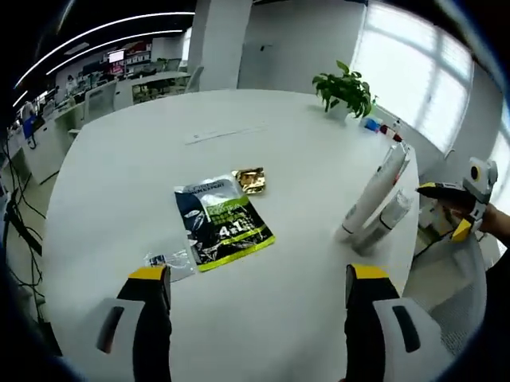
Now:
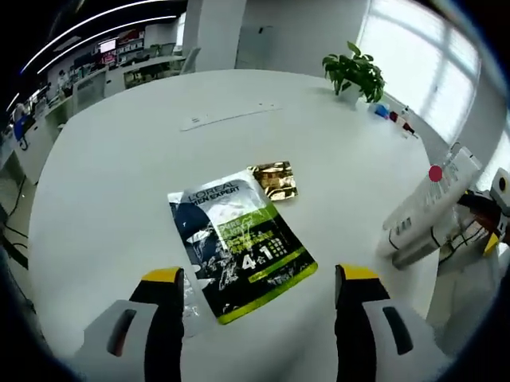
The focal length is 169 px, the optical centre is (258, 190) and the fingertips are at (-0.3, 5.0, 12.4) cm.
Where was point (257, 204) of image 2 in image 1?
[235, 195]
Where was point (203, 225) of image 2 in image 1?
[196, 207]
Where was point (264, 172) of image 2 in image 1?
[243, 174]
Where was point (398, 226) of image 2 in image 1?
[348, 213]
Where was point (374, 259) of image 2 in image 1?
[333, 244]
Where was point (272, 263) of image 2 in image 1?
[241, 233]
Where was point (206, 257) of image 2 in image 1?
[196, 226]
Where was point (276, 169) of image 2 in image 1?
[252, 173]
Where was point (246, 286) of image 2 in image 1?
[221, 246]
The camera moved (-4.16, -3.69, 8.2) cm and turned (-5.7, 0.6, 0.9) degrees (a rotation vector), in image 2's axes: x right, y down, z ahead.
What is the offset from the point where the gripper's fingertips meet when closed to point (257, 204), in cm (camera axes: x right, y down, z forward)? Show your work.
In image 1: (235, 195)
Lens distortion: small
Corrected for the turn = (235, 195) rotated by (5.7, -0.6, -0.9) degrees = (233, 179)
Shift in y = 179 - 204 = -25 px
Pixels from centre = 179 - 190 = -11 px
Depth = (focal length * move down - pixels from centre * move ahead) / shift = (169 * (-3.69) - (-11) * 8.2) / (-25) = (-623.61 - (-90.2)) / (-25) = -533.41 / (-25) = 21.3 cm
Right of the camera = (x - centre x) * depth / focal length = (257 - 258) * 21.3 / 169 = -0.1 cm
Down from the camera = (y - centre y) * depth / focal length = (204 - 190) * 21.3 / 169 = 1.8 cm
Offset = (right, down, depth) - fingertips = (-0.1, 1.8, 21.3) - (-0.3, 5.0, 12.4) = (0.2, -3.2, 8.9) cm
Between the fingers? no
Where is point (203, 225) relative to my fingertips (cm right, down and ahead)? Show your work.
In image 1: (196, 207)
Lens distortion: small
Corrected for the turn = (196, 207) rotated by (5.7, -0.6, -0.9) degrees = (194, 191)
Shift in y = 191 - 225 = -34 px
Pixels from centre = 191 - 190 = 1 px
Depth = (focal length * move down - pixels from centre * move ahead) / shift = (169 * (-3.69) - 1 * 8.2) / (-34) = (-623.61 - 8.2) / (-34) = -631.81 / (-34) = 18.6 cm
Right of the camera ≈ -6.4 cm
Down from the camera ≈ 4.1 cm
Offset = (right, down, depth) - fingertips = (-6.4, 4.1, 18.6) - (-0.3, 5.0, 12.4) = (-6.1, -0.9, 6.2) cm
Between the fingers? no
